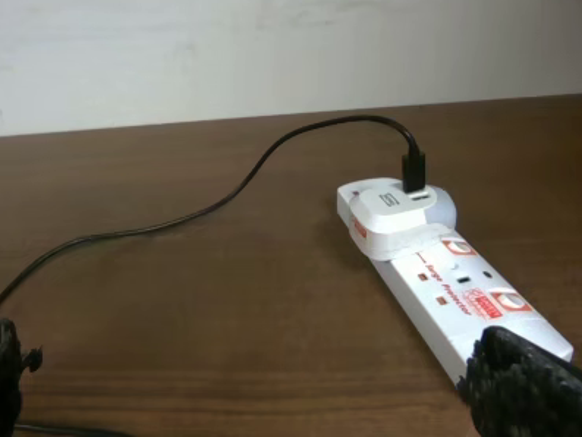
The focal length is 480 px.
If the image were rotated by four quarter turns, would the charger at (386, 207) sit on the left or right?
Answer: right
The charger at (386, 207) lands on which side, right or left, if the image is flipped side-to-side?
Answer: left
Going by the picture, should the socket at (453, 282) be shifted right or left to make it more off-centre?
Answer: right
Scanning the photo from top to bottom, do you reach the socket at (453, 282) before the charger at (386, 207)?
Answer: no
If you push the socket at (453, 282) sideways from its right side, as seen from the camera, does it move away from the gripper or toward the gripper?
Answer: toward the gripper
